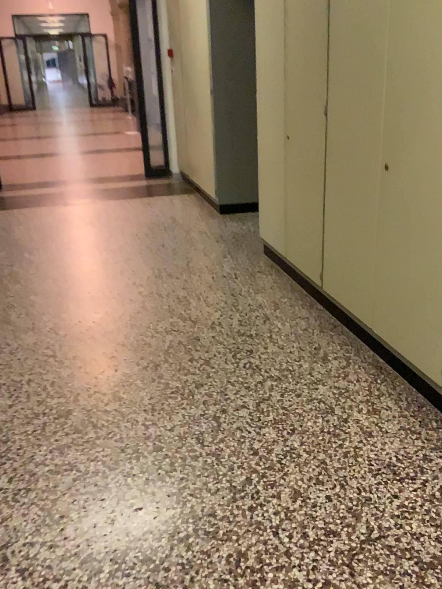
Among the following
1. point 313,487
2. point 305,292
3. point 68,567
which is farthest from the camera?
point 305,292

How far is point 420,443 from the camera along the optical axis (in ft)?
7.43

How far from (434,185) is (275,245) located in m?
2.05

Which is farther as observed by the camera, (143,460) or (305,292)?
(305,292)

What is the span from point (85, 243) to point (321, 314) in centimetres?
240

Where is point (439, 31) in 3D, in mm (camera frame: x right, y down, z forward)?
(772, -927, 2044)

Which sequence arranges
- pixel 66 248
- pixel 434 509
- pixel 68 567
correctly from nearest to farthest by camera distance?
pixel 68 567
pixel 434 509
pixel 66 248

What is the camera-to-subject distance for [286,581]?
5.69ft

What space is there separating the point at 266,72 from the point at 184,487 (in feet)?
9.12

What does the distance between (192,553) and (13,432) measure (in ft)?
3.42

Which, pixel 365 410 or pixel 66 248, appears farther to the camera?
pixel 66 248

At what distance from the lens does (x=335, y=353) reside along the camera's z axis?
9.77ft

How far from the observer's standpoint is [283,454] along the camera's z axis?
7.44 ft

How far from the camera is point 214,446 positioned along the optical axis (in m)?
2.34

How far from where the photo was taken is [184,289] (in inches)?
154

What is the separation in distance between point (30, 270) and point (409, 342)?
9.61 ft

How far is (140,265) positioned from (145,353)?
1428 mm

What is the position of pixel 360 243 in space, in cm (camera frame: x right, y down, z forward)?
(69, -25, 288)

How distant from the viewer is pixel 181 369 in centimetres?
293

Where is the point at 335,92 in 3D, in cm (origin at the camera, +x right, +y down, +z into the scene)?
(57, -102, 292)

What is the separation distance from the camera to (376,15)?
243 cm

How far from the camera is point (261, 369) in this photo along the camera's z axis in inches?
113

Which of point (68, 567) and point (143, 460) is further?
point (143, 460)
